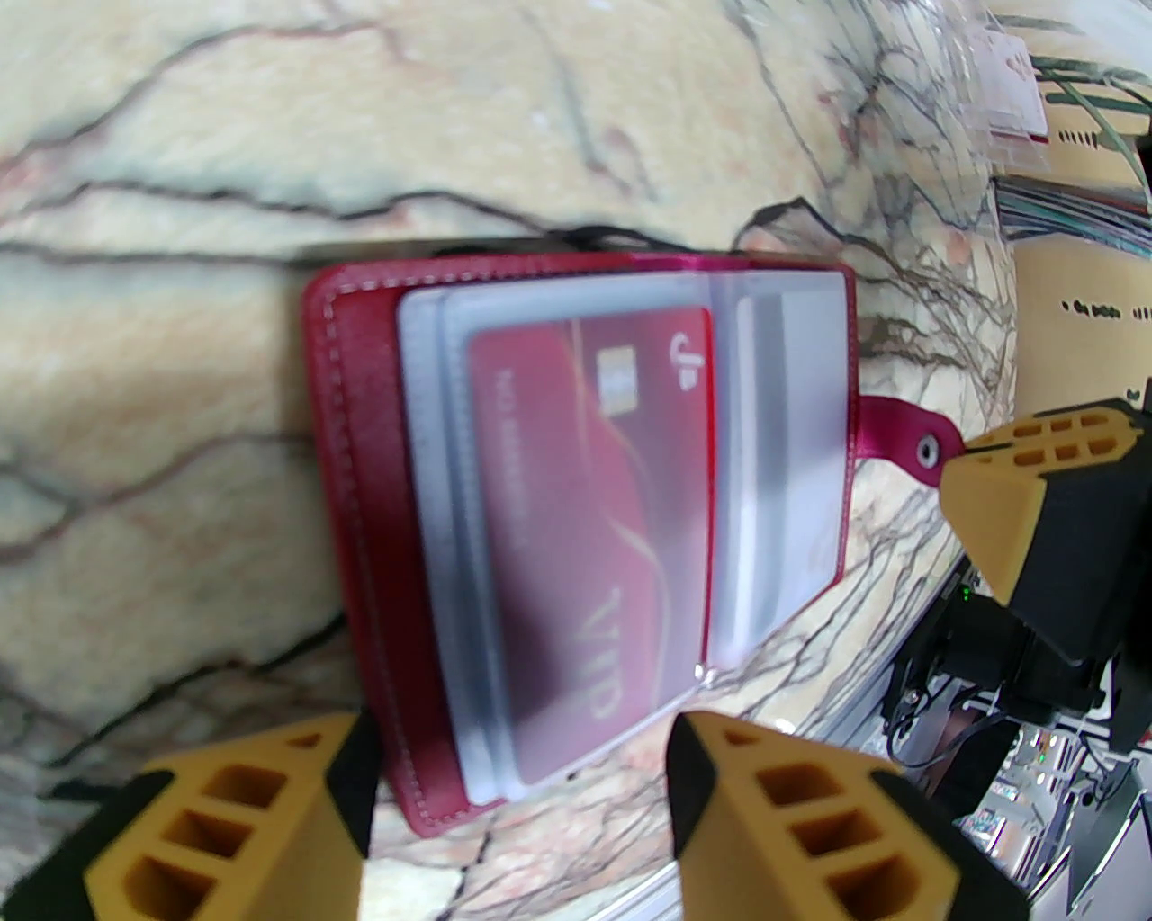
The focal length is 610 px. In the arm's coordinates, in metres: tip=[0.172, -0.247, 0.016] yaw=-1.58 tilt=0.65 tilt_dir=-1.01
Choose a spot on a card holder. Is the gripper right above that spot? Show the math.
Card holder: at (355, 505)
Spot straight below the gripper: (482, 711)
Error right in the image ~ -0.019 m
Error up in the image ~ 0.039 m
Image right, in the arm's axes = (cos(yaw), sin(yaw)) = (cos(-1.58), sin(-1.58)) = (-0.009, -1.000)
Image up, in the arm's axes = (-sin(yaw), cos(yaw)) = (1.000, -0.009)
Move = error right * image right + error up * image up = -0.019 * (-0.009, -1.000) + 0.039 * (1.000, -0.009) = (0.039, 0.019) m
New position = tip + move = (0.172, -0.247) + (0.039, 0.019) = (0.211, -0.228) m
Length of the move = sqrt(0.039**2 + 0.019**2) = 0.043 m
Lined up (within 0.02 m)? 0.043 >= 0.02, so no
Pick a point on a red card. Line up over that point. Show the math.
Red card: at (585, 539)
Spot straight below the gripper: (482, 711)
Error right in the image ~ 0.019 m
Error up in the image ~ 0.028 m
Image right, in the arm's axes = (cos(yaw), sin(yaw)) = (cos(-1.58), sin(-1.58)) = (-0.009, -1.000)
Image up, in the arm's axes = (-sin(yaw), cos(yaw)) = (1.000, -0.009)
Move = error right * image right + error up * image up = 0.019 * (-0.009, -1.000) + 0.028 * (1.000, -0.009) = (0.028, -0.019) m
New position = tip + move = (0.172, -0.247) + (0.028, -0.019) = (0.200, -0.266) m
Length of the move = sqrt(0.028**2 + (-0.019)**2) = 0.034 m
Lined up already (within 0.02 m)? 0.034 >= 0.02, so no
